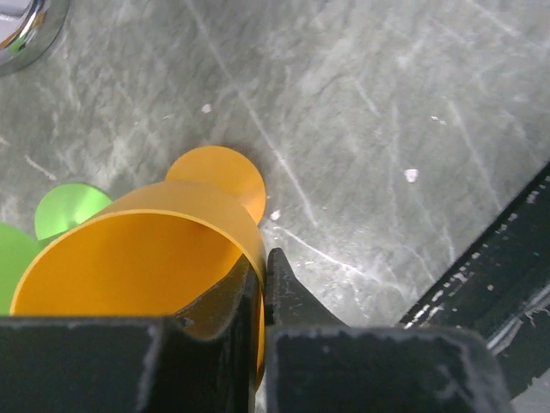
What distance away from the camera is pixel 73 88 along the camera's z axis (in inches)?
10.92

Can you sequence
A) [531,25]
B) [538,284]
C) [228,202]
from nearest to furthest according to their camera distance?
1. [228,202]
2. [531,25]
3. [538,284]

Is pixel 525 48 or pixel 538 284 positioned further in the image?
pixel 538 284

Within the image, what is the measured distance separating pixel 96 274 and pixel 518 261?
0.961ft

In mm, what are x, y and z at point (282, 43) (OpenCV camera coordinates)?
(5, -115, 262)

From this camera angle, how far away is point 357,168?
0.277 metres

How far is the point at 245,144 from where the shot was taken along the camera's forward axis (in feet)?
0.913

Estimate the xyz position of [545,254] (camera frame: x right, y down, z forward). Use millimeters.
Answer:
(209, 37, 278)

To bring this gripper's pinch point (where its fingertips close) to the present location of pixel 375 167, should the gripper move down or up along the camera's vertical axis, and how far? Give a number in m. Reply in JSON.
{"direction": "up", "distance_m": 0.048}

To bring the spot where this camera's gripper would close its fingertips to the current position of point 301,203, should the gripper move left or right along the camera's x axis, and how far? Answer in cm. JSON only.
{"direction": "right", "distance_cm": 2.3}

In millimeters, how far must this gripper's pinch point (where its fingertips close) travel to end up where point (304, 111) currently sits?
152

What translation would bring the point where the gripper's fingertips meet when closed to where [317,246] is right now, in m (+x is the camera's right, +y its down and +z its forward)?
(0.037, 0.013, 0.142)

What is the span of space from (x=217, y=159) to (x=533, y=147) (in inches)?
9.01

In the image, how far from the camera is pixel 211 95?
0.272 metres

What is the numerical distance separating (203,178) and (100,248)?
0.372 ft

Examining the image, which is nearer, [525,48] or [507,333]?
[525,48]

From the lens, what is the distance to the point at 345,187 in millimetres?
280

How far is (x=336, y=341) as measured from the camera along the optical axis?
0.033 metres

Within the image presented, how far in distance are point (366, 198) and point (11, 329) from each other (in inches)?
10.42

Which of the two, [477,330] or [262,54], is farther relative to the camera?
[477,330]

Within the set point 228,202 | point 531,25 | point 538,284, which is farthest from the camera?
point 538,284

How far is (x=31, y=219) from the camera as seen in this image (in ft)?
0.989

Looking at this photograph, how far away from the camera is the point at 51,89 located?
0.279 m

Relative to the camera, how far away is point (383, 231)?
11.24 inches

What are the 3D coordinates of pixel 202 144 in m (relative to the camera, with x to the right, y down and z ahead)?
(-0.054, -0.047, 0.280)

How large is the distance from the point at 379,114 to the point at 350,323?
0.167 m

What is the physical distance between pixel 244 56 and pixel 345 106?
0.080m
